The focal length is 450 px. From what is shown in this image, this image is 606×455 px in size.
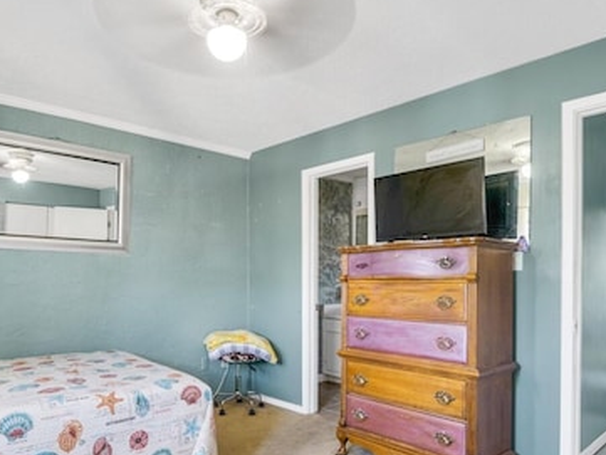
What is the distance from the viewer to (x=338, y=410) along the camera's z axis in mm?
4014

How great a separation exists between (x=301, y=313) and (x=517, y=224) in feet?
6.33

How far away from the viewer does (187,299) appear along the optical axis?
401cm

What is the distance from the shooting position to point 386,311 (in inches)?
109

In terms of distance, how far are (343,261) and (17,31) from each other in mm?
2258

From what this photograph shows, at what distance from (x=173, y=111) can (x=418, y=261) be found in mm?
2149

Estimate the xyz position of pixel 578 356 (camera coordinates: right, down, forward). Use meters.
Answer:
(1.53, 0.74, 2.59)

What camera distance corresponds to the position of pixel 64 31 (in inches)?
92.9

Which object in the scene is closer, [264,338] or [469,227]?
[469,227]

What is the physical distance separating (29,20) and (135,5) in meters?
0.59

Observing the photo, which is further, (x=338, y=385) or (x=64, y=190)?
(x=338, y=385)

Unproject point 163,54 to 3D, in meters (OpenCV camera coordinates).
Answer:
(-0.79, -0.95, 2.61)

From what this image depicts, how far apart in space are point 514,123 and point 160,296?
2943mm

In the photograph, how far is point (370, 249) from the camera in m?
2.88

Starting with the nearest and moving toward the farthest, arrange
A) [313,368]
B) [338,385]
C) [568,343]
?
[568,343] → [313,368] → [338,385]

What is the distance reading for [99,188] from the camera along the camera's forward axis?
357cm

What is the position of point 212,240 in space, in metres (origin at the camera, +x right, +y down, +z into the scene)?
(-0.88, 0.14, 4.27)

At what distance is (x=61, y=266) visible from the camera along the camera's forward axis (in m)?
3.29

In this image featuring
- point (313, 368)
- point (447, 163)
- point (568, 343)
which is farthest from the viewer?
point (313, 368)

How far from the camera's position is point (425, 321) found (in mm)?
2579

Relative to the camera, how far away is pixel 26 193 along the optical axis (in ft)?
10.4

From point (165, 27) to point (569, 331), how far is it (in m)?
2.69

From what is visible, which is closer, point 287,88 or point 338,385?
point 287,88
